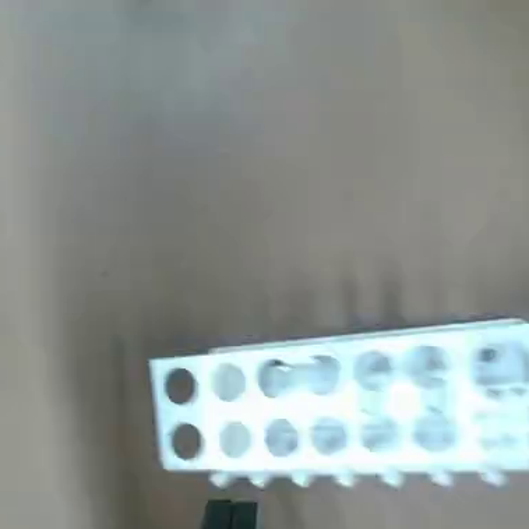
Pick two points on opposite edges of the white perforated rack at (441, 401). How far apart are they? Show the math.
Physical span: about 7.6 cm
Opposite edges: (351, 335), (365, 473)
Span in the image = sqrt((365 - 351)^2 + (473 - 335)^2) = 139 px
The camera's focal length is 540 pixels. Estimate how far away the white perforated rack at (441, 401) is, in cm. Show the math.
Distance = focal length * physical span / span in the image = 540 * 7.6 / 139 = 29.5 cm
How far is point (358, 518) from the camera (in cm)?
39.0
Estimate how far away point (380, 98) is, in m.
0.370
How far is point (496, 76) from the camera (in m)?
0.346
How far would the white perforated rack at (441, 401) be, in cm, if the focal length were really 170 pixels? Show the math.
Distance = focal length * physical span / span in the image = 170 * 7.6 / 139 = 9.3 cm
